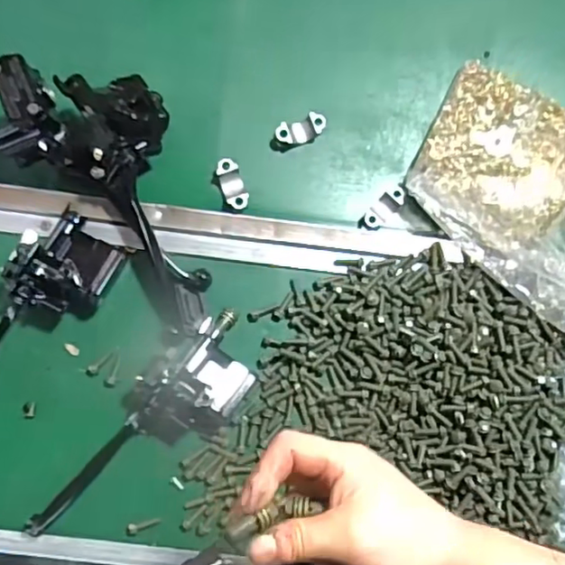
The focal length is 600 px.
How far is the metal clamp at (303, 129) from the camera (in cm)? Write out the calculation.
Opposite edges: (274, 139), (326, 120)
Physical size ≈ 4.8 cm
Apparent size = √((326 − 274)² + (139 − 120)²) = 55 px
Distance = focal length × physical size / apparent size = 600 × 4.8 / 55 = 52.4 cm
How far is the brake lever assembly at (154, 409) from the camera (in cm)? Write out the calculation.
Opposite edges: (27, 535), (230, 357)
Physical size ≈ 21.6 cm
Apparent size = √((230 − 27)² + (535 − 357)²) = 270 px
Distance = focal length × physical size / apparent size = 600 × 21.6 / 270 = 48.0 cm
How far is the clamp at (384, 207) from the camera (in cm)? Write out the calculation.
Opposite edges: (398, 184), (398, 228)
Physical size ≈ 3.8 cm
Apparent size = 228 − 184 = 44 px
Distance = focal length × physical size / apparent size = 600 × 3.8 / 44 = 51.8 cm
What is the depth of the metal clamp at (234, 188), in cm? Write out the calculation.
Opposite edges: (221, 158), (241, 211)
Physical size ≈ 4.8 cm
Apparent size = √((241 − 221)² + (211 − 158)²) = 57 px
Distance = focal length × physical size / apparent size = 600 × 4.8 / 57 = 50.5 cm
